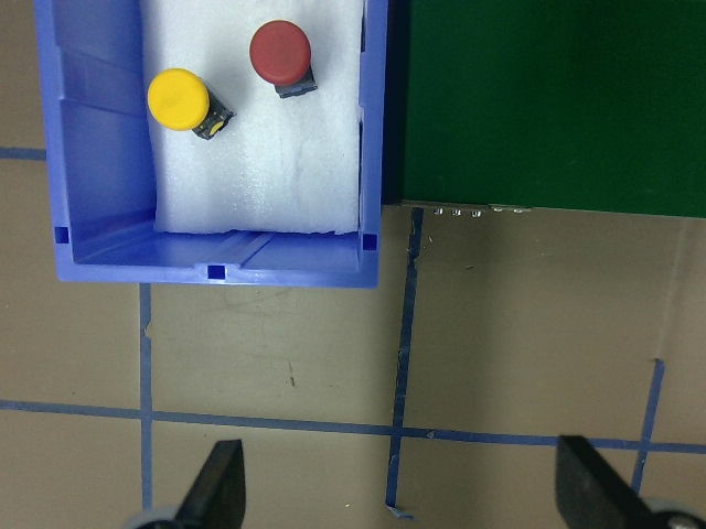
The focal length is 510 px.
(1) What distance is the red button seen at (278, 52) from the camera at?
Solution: 31.9 cm
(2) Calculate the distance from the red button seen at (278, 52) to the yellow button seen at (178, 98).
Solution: 7.0 cm
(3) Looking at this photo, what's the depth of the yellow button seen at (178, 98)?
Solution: 32.5 cm
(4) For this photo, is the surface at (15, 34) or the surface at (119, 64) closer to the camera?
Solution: The surface at (119, 64)
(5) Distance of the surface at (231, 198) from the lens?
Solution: 41.3 cm
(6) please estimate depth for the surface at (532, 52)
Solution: 35.6 cm
